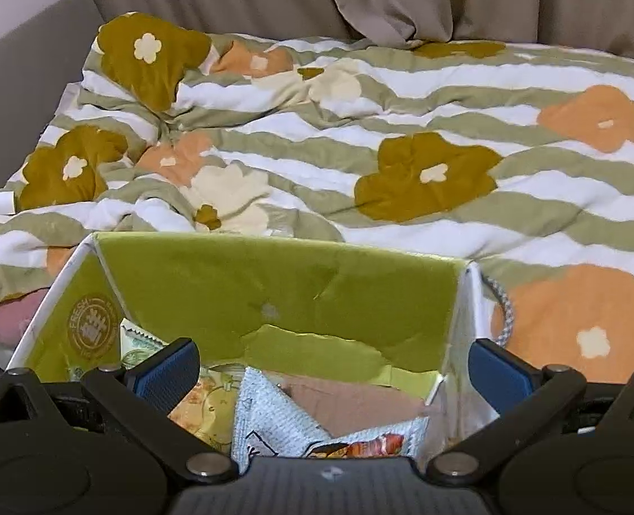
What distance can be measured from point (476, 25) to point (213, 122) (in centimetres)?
75.5

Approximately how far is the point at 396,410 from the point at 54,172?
90.2 centimetres

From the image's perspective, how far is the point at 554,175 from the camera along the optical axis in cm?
60.0

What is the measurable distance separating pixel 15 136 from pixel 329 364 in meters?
1.124

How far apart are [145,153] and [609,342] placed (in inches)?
38.39

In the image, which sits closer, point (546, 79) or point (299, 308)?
point (299, 308)

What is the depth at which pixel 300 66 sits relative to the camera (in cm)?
98.4

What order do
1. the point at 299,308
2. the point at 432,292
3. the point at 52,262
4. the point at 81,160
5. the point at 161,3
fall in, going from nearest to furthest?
1. the point at 432,292
2. the point at 299,308
3. the point at 52,262
4. the point at 81,160
5. the point at 161,3

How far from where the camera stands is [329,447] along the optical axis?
196 mm

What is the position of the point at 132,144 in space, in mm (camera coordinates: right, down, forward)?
(-430, -261, 887)

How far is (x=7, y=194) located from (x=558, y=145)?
3.697 ft

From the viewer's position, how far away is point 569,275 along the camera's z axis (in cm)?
50.5

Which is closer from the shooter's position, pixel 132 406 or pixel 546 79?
pixel 132 406

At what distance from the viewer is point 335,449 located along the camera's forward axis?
0.634ft

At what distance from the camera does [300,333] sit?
0.913 feet

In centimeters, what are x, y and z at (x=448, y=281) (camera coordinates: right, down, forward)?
(6.7, 1.2, 20.8)

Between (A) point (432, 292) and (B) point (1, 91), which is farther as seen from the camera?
(B) point (1, 91)

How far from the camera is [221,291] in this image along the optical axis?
267 mm

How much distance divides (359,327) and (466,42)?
1.023 metres

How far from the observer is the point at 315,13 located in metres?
1.123

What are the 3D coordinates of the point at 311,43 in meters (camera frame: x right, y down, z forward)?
(-0.021, -0.630, 1.127)

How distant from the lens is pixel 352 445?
7.56 inches

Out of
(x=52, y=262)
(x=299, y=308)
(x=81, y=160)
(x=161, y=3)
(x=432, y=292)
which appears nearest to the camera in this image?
(x=432, y=292)
